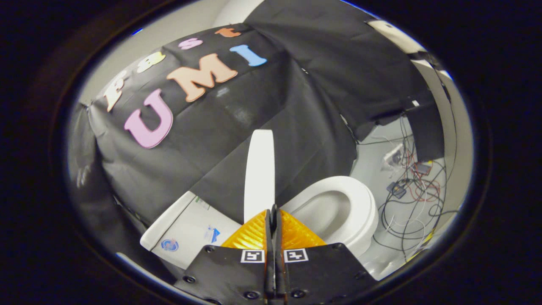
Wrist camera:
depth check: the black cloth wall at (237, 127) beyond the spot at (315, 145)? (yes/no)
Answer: No
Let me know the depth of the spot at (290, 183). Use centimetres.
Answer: 81.8 centimetres
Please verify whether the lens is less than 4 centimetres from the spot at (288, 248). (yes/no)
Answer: No
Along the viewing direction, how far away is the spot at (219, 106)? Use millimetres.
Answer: 660 millimetres
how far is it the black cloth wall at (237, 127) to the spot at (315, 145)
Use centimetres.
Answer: 51.1 centimetres
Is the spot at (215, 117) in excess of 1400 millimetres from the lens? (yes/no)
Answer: No
